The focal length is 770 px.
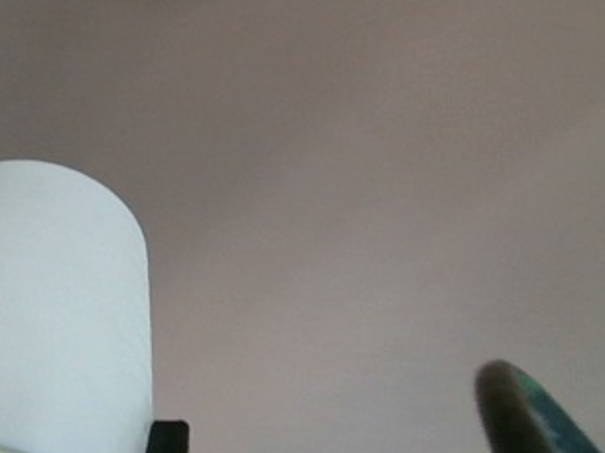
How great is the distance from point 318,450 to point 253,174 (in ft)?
0.795

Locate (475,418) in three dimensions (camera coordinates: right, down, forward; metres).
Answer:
(0.108, 0.122, 0.515)

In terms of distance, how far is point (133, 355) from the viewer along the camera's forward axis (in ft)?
0.484

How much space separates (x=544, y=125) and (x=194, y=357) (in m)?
0.205

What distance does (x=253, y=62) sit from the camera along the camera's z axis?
28.5 centimetres

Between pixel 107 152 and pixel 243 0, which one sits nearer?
pixel 243 0

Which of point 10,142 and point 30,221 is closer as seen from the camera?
point 30,221

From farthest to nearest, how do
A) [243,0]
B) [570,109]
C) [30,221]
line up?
[570,109] → [243,0] → [30,221]

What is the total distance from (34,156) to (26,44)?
0.050m

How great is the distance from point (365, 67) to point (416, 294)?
0.150 m

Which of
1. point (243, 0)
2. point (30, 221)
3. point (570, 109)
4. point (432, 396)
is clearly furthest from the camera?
point (432, 396)

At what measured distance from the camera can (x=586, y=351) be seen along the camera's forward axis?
0.488 metres

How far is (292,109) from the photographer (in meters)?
0.305

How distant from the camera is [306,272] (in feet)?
1.235

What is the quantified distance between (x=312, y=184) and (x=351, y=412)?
193mm

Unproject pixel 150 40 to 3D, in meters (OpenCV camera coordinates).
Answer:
(-0.055, -0.067, 0.267)

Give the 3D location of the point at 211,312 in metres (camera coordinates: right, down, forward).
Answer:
(-0.046, 0.042, 0.380)

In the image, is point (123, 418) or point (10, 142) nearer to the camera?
point (123, 418)

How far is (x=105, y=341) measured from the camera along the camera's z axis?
14.0cm

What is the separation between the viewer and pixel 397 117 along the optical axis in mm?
321

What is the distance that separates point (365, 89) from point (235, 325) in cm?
14.7

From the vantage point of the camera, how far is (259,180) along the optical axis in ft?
1.073

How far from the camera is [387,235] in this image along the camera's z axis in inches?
14.62
